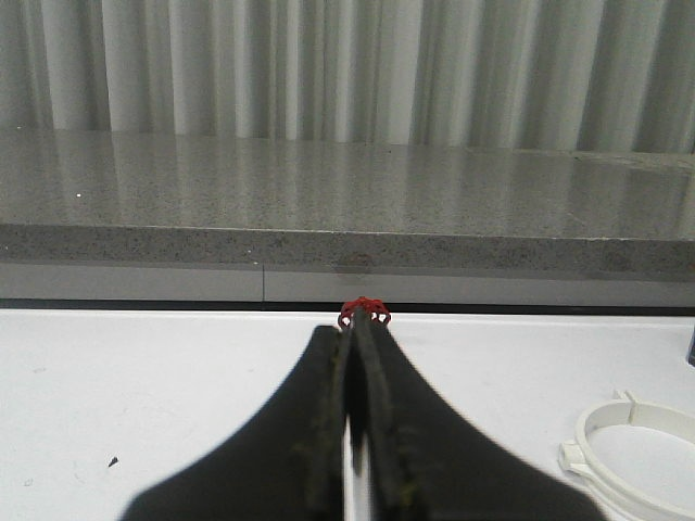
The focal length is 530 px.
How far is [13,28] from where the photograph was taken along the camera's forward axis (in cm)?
101.5

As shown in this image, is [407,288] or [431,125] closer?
[407,288]

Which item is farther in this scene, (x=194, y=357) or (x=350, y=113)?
(x=350, y=113)

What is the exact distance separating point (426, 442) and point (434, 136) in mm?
1094

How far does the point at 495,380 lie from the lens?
1.589 feet

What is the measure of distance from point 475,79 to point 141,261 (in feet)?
2.527

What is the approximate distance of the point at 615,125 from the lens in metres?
1.132

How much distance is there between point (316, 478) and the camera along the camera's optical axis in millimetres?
64

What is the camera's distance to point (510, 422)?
0.430 meters

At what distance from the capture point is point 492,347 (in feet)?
1.762

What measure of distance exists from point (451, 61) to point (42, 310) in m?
0.844

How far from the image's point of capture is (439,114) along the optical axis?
1.111m

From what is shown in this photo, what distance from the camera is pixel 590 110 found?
1.109 meters

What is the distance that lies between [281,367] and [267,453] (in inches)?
17.13

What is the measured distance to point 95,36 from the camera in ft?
3.342

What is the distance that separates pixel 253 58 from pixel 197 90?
126mm

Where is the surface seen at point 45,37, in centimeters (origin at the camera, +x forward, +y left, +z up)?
(100.3, 56.7, 37.2)

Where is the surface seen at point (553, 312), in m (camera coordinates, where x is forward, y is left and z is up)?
(0.615, -0.235, -0.087)

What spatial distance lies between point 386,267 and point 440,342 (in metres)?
0.099

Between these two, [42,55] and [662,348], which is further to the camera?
[42,55]

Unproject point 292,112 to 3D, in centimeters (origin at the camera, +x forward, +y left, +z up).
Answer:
(106.3, 11.1, 24.8)

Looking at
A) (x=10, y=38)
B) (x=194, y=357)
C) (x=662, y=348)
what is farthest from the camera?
(x=10, y=38)

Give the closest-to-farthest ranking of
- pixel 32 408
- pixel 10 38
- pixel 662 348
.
pixel 32 408, pixel 662 348, pixel 10 38
